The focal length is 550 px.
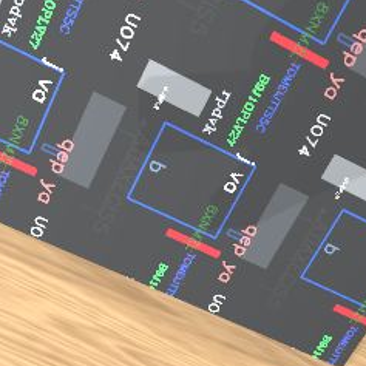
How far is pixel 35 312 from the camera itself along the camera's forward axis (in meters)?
0.222

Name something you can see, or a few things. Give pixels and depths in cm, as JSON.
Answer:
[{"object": "book", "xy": [154, 40], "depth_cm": 18.7}]

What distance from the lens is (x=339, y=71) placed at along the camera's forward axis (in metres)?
0.202

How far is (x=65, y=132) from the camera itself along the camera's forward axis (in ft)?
0.614

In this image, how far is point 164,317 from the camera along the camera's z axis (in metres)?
0.234
